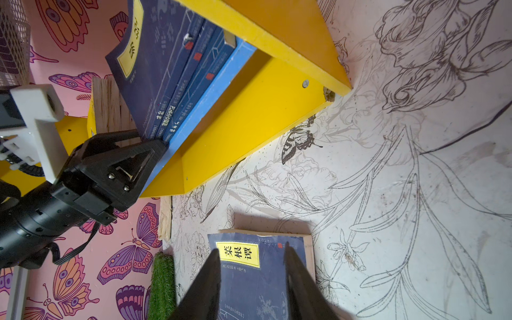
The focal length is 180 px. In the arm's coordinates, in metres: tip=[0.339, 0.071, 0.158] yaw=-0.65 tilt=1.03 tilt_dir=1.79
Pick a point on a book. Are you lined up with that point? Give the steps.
Book: pixel (219, 52)
Where the gripper would land if lowered straight down: (361, 218)
Error right in the image ≈ -0.026 m
Error up in the image ≈ 0.120 m
Image right, in the arm's axes = (cos(yaw), sin(yaw)) = (cos(-0.65), sin(-0.65)) = (0.796, -0.605)
Image up, in the arm's axes = (-sin(yaw), cos(yaw)) = (0.605, 0.796)
Move = error right · image right + error up · image up = -0.026 · (0.796, -0.605) + 0.120 · (0.605, 0.796) = (0.052, 0.111) m
New position = tip + move = (0.339, 0.071) + (0.052, 0.111) = (0.391, 0.182) m
Distance to move = √(0.052² + 0.111²) = 0.123 m
Lined up (within 0.02 m)? 0.123 ≥ 0.02, so no
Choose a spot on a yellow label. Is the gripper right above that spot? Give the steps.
Yellow label: pixel (240, 252)
Where the gripper would land if lowered straight down: (361, 218)
Error right in the image ≈ -0.168 m
Error up in the image ≈ -0.071 m
Image right, in the arm's axes = (cos(yaw), sin(yaw)) = (cos(-0.65), sin(-0.65)) = (0.796, -0.605)
Image up, in the arm's axes = (-sin(yaw), cos(yaw)) = (0.605, 0.796)
Move = error right · image right + error up · image up = -0.168 · (0.796, -0.605) + (-0.071) · (0.605, 0.796) = (-0.177, 0.045) m
New position = tip + move = (0.339, 0.071) + (-0.177, 0.045) = (0.162, 0.116) m
Distance to move = √((-0.177)² + 0.045²) = 0.183 m
Lined up (within 0.02 m)? 0.183 ≥ 0.02, so no
